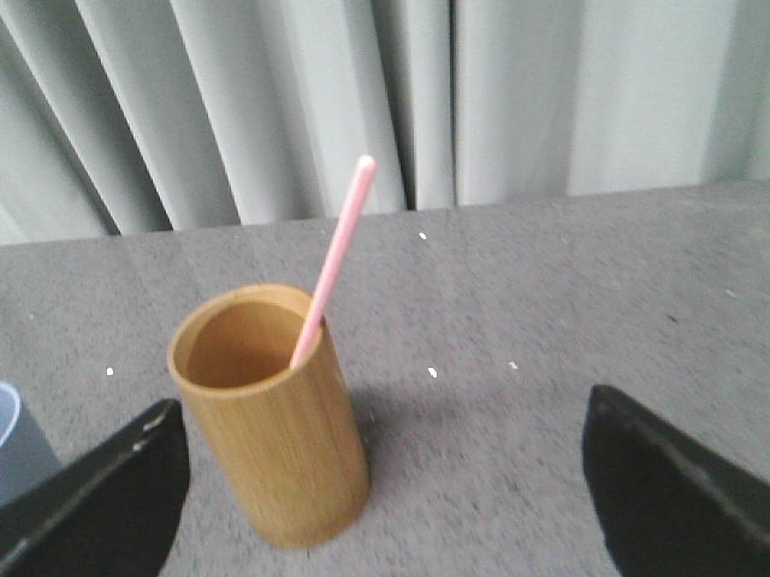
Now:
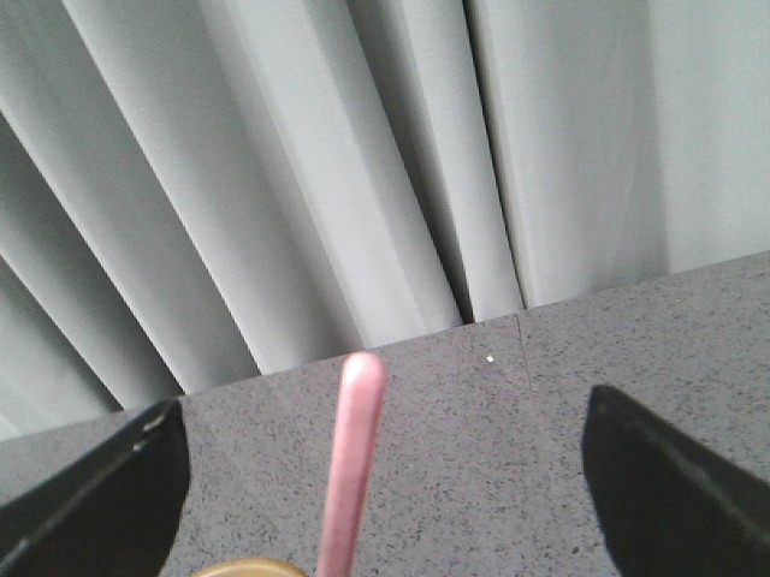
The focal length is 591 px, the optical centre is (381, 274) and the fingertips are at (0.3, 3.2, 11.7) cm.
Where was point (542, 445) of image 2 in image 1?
[445, 290]
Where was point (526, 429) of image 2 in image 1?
[438, 281]
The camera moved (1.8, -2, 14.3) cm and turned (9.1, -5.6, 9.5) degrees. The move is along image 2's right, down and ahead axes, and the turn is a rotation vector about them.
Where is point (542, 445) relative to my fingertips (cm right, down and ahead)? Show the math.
Match in image 1: (445, 290)
Lens distortion: small
With the camera's turn undone = (445, 290) rotated by (-9.1, 5.6, -9.5) degrees = (515, 370)
Shift in y = 370 - 445 = -75 px
Pixels from centre = 370 - 274 = 96 px
Depth = (focal length × move down - pixels from centre × move ahead) / shift = (591 × (-2) - 96 × 14.3) / (-75) = (-1182 - 1372.8) / (-75) = -2554.8 / (-75) = 34.1 cm
Right of the camera = (x - centre x) × depth / focal length = (542 - 381) × 34.1 / 591 = 9.3 cm
Down from the camera = (y - centre y) × depth / focal length = (445 - 274) × 34.1 / 591 = 9.9 cm
Offset = (right, down, depth) - fingertips = (9.3, 9.9, 34.1) - (0.3, 3.2, 11.7) = (9.0, 6.7, 22.4) cm
If I closed now, would that point be between the fingertips? no
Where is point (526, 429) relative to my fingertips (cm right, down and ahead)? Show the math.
Match in image 1: (438, 281)
Lens distortion: small
With the camera's turn undone = (438, 281) rotated by (-9.1, 5.6, -9.5) degrees = (506, 362)
Shift in y = 362 - 429 = -67 px
Pixels from centre = 362 - 274 = 88 px
Depth = (focal length × move down - pixels from centre × move ahead) / shift = (591 × (-2) - 88 × 14.3) / (-67) = (-1182 - 1258.4) / (-67) = -2440.4 / (-67) = 36.4 cm
Right of the camera = (x - centre x) × depth / focal length = (526 - 381) × 36.4 / 591 = 8.9 cm
Down from the camera = (y - centre y) × depth / focal length = (429 - 274) × 36.4 / 591 = 9.5 cm
Offset = (right, down, depth) - fingertips = (8.9, 9.5, 36.4) - (0.3, 3.2, 11.7) = (8.6, 6.3, 24.7) cm
If I closed now, would that point be between the fingertips? no
